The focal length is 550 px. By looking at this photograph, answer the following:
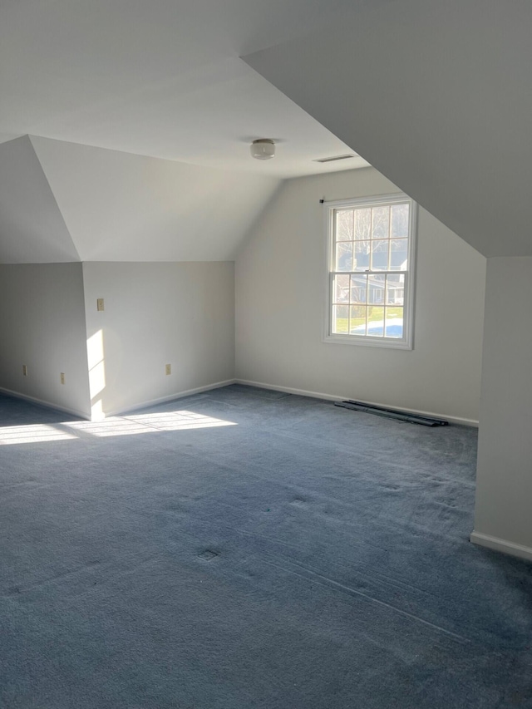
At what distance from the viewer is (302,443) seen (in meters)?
4.49

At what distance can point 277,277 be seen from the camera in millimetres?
6109

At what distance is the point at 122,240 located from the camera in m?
5.05

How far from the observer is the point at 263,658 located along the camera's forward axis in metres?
2.10

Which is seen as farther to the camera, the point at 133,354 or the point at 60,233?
the point at 133,354

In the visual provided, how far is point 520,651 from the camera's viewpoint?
2119 mm

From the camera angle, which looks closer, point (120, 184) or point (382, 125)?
point (382, 125)

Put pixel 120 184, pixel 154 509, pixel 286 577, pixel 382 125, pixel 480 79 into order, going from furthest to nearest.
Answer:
pixel 120 184
pixel 154 509
pixel 286 577
pixel 382 125
pixel 480 79

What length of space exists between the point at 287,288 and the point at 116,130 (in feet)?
9.22

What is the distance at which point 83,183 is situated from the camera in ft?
14.0

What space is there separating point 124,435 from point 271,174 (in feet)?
9.61

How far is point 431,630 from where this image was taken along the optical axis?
7.36 ft

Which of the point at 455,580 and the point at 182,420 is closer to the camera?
the point at 455,580

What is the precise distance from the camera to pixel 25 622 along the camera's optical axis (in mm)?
2311

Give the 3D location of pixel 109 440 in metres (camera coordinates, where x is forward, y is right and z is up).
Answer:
(4.64, -1.33, -0.73)

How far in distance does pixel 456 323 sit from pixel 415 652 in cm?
328

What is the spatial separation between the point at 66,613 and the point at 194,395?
12.6ft

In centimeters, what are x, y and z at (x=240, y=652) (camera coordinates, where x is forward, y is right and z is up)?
(213, -10, -116)

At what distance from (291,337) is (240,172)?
185 cm

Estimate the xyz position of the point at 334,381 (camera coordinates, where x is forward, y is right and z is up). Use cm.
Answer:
(582, 73, -29)

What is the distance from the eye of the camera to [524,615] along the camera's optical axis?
91.7 inches

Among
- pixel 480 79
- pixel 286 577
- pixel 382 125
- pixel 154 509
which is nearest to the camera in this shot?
pixel 480 79

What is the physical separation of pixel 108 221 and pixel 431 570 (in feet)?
12.2
